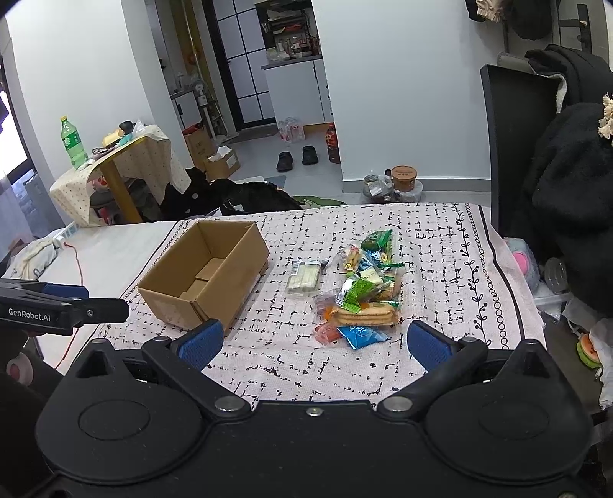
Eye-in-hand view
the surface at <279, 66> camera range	2.21 m
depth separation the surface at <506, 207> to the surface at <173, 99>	1.92 m
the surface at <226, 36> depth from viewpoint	2.44 m
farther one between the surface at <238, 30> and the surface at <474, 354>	the surface at <238, 30>
